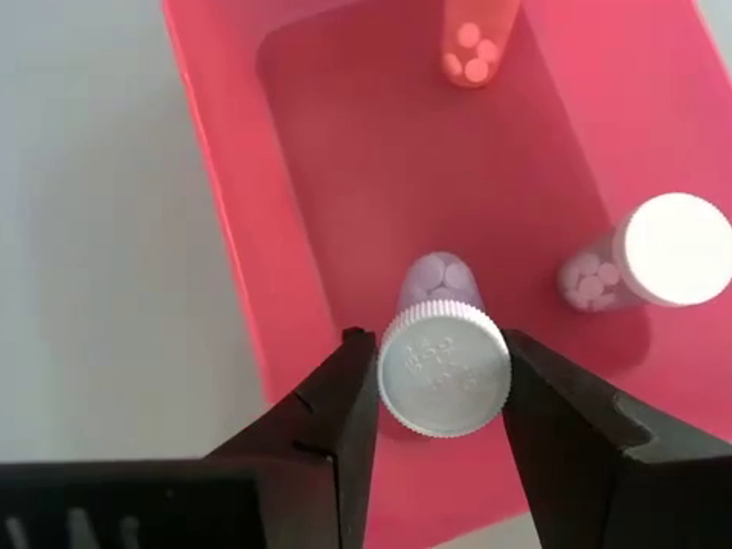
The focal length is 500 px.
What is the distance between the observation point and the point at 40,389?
182 mm

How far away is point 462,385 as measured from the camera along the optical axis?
0.305 feet

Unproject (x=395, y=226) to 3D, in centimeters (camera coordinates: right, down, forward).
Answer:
(1.1, -1.7, 17.8)

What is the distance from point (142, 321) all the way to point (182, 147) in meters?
0.065

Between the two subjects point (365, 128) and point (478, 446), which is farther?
point (365, 128)

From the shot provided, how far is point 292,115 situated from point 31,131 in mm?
100

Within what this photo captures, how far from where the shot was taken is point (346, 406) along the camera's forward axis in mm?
71

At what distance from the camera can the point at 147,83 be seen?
19.7 cm

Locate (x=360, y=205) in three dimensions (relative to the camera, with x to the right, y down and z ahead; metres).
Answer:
(-0.002, -0.025, 0.181)

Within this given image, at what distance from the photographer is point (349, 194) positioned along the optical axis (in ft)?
0.596

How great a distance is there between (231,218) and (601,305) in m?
0.112

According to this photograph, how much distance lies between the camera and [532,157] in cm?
17.7

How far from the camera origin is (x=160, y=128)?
0.194 m

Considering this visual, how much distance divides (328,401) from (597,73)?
0.148 m

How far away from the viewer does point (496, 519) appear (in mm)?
104

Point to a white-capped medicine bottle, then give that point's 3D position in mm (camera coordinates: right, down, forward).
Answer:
(443,366), at (14, 17, 92)

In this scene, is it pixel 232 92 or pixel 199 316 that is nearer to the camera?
pixel 232 92

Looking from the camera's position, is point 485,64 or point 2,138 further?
point 2,138
